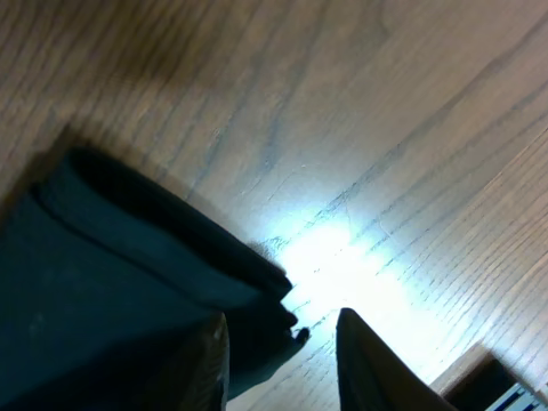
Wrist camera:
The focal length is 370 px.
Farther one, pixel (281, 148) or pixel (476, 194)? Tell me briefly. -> Pixel (476, 194), it's more distant.
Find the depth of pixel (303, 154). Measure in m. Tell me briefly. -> Around 0.173 m.
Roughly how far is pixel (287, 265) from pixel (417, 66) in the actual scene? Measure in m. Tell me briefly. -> It comes to 0.114 m.
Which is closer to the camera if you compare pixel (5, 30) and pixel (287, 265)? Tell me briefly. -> Pixel (5, 30), I think.
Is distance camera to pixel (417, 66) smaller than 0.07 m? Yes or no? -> No
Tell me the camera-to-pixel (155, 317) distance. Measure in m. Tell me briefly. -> I'd say 0.180 m.
